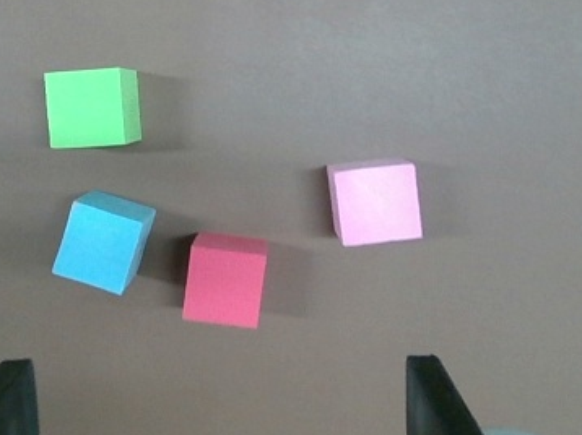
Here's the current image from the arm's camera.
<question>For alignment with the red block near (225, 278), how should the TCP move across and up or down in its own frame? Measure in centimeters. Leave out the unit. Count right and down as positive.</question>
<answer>[-1.7, 8.9]</answer>
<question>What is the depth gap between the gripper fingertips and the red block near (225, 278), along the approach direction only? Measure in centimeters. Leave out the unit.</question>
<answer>32.3</answer>
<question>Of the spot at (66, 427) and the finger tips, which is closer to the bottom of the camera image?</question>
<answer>the spot at (66, 427)</answer>
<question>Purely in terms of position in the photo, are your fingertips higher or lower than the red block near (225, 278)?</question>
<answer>lower</answer>
